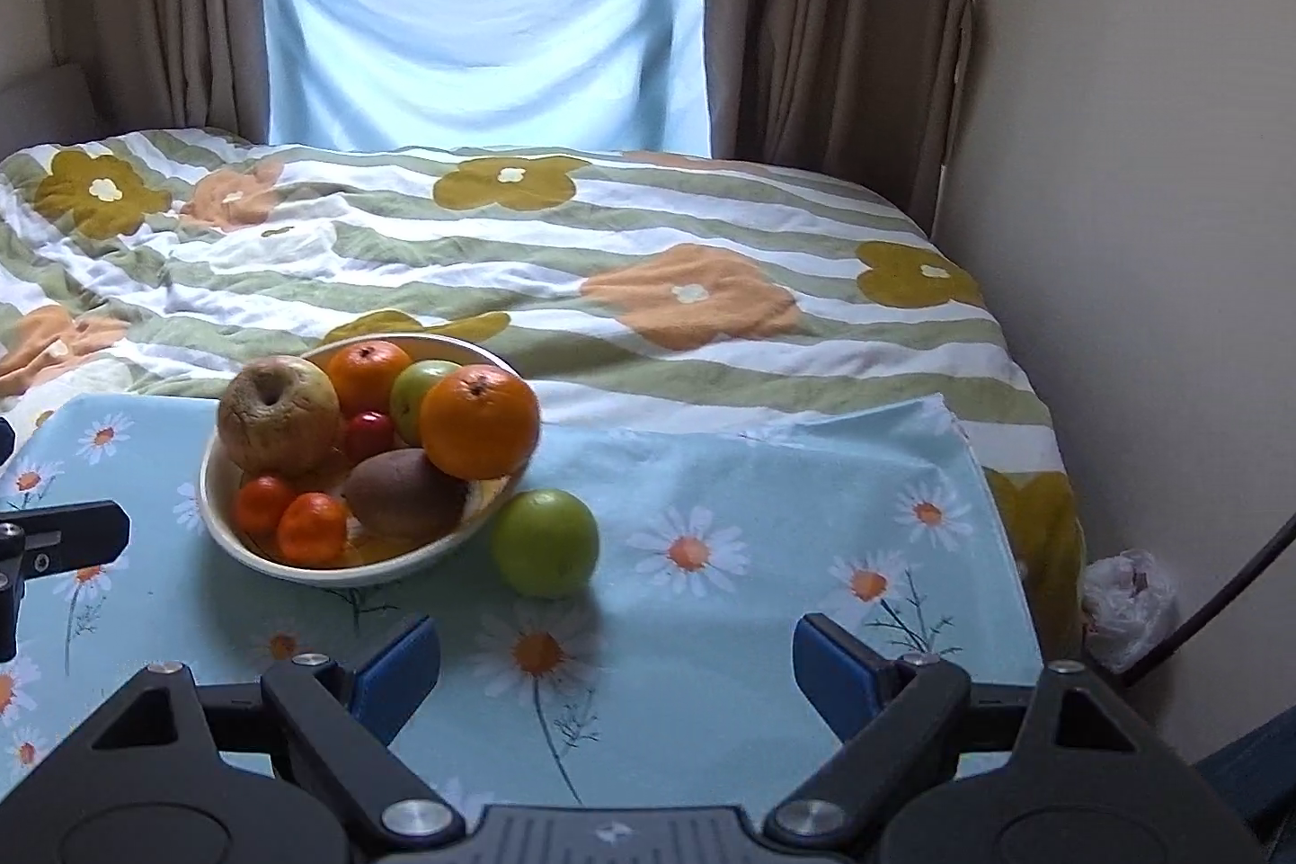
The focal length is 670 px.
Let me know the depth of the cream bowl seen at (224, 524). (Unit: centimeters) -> 31.7 centimeters
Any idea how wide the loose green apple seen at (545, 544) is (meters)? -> 0.053 meters
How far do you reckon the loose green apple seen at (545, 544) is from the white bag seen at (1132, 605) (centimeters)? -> 75.0 centimeters
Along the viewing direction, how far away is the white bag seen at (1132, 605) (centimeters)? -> 62.0 centimeters
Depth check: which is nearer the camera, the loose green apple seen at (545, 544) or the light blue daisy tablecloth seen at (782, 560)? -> the loose green apple
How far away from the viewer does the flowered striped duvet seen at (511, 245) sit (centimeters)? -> 97.1 centimeters
